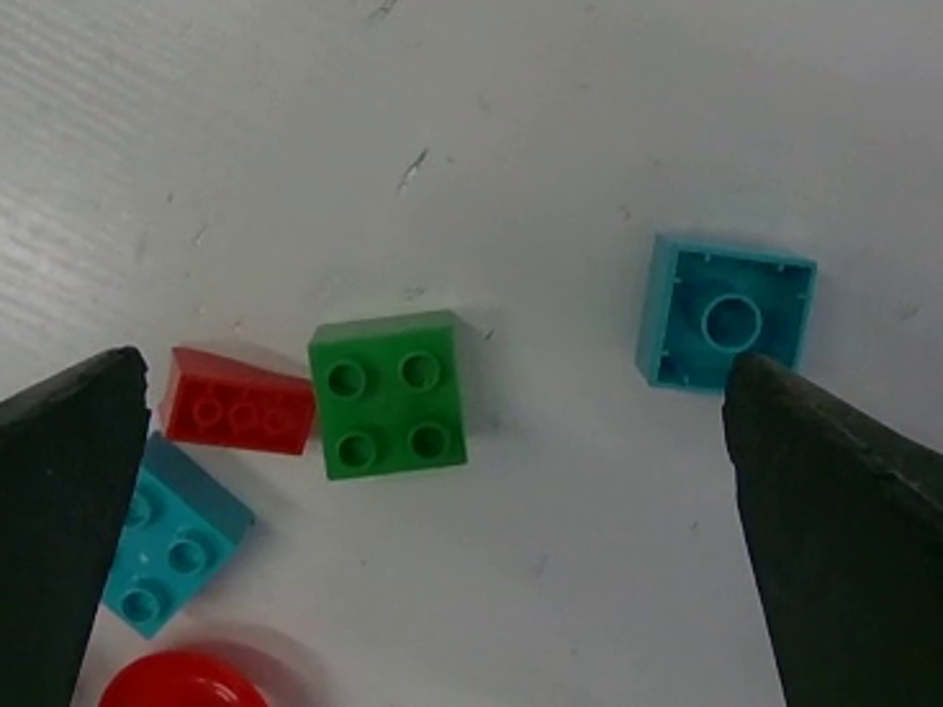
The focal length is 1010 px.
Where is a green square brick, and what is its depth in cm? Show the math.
Location: (386, 371)
Opposite edges: (379, 321), (397, 471)
Size in pixels = √((397 - 379)² + (471 - 321)²) = 151 px
True size ≈ 3.4 cm
Distance from the camera = focal length · true size / size in pixels = 1010 · 3.4 / 151 = 22.7 cm
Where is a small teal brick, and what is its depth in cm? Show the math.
Location: (186, 525)
Opposite edges: (108, 605), (207, 474)
Size in pixels = √((207 - 108)² + (605 - 474)²) = 164 px
True size ≈ 3.6 cm
Distance from the camera = focal length · true size / size in pixels = 1010 · 3.6 / 164 = 22.2 cm
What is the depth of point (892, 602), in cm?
9.0
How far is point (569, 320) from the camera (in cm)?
23.8
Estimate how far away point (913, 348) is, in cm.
24.0
